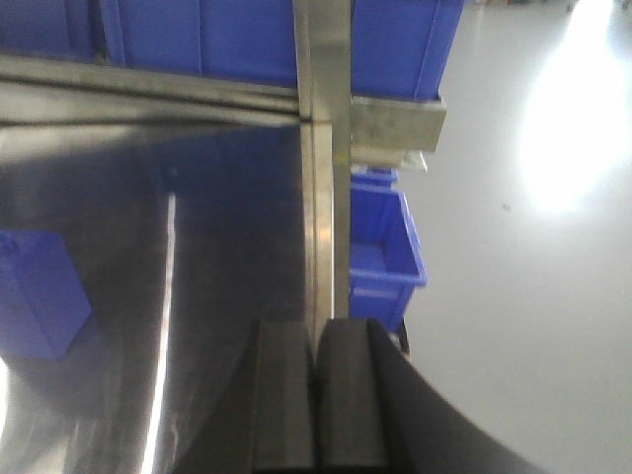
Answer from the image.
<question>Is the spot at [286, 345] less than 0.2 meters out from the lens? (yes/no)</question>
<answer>Yes</answer>
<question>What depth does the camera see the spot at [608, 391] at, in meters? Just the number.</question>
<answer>1.11</answer>
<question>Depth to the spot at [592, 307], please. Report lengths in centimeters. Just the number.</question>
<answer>132</answer>
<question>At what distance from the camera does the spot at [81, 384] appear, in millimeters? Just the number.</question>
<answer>300</answer>
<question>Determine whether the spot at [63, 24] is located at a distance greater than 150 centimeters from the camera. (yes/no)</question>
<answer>No</answer>
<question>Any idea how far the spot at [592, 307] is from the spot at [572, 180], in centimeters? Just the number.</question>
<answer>73</answer>
